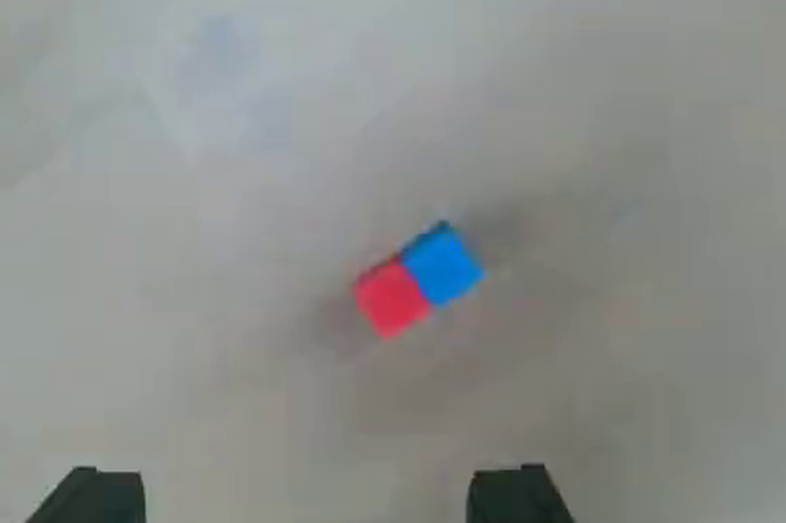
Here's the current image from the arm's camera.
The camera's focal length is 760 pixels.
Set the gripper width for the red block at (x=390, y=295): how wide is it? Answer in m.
0.036 metres

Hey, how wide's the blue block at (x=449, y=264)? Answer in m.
0.037 metres

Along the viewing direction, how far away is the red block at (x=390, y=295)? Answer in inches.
17.8 inches

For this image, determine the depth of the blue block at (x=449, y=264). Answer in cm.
44.9 centimetres

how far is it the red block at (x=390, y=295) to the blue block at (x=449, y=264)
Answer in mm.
39 millimetres

